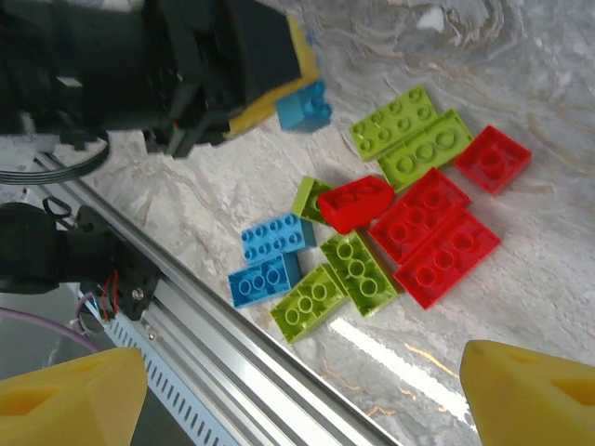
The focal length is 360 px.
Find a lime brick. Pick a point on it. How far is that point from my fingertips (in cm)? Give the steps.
Where the fingertips would meet: pixel (302, 360), depth ≈ 9.3 cm
Lime brick: pixel (434, 144), depth ≈ 25.7 cm
Ahead = object depth - fingertip depth = 25.7 - 9.3 = 16.4 cm
Right of the fingertips ≈ 9.6 cm
Down from the fingertips ≈ -9.2 cm
Straight-line distance = √(ahead² + right² + down²) = √(16.4² + 9.6² + (-9.2)²) = 21.1 cm
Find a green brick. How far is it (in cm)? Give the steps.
Position in the image: (412, 111)
Opposite edges: (356, 147), (430, 100)
Span in the image = √((430 - 356)² + (147 - 100)²) = 88 px
True span ≈ 6.2 cm
Distance from the camera = focal length · true span / span in the image = 360 · 6.2 / 88 = 25.4 cm
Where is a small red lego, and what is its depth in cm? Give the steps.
Position in the image: (350, 206)
Opposite edges: (323, 218), (393, 191)
Span in the image = √((393 - 323)² + (218 - 191)²) = 75 px
True span ≈ 5.3 cm
Distance from the camera = focal length · true span / span in the image = 360 · 5.3 / 75 = 25.4 cm
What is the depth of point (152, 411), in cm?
39.9
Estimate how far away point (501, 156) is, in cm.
22.2
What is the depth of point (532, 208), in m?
0.228
